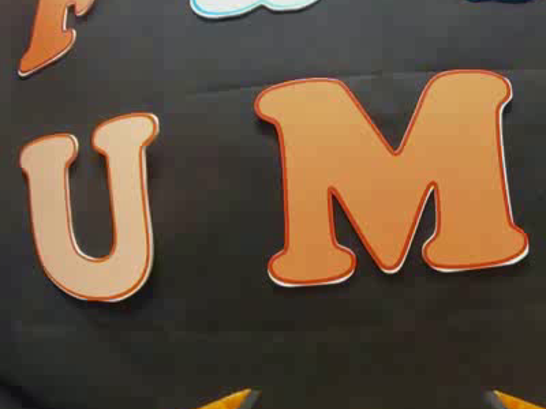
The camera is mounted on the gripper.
What is the depth value of the spot at pixel (483,195)? I need it in centimeters.
55.6 cm.
What is the depth value of the spot at pixel (373,252)? I need it in centimeters.
58.5 cm.
What is the depth value of the spot at pixel (273,37)? I need it in centimeters.
62.6 cm.
